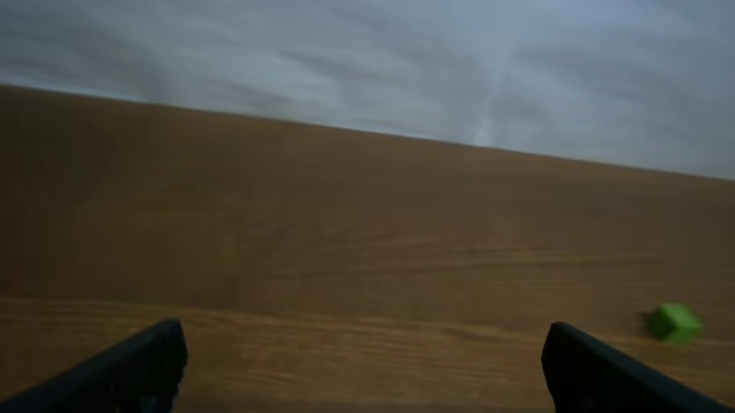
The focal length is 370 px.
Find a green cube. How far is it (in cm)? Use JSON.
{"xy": [674, 324], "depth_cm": 35.1}
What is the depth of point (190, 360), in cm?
27.3
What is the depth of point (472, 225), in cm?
46.7
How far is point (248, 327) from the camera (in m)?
0.303
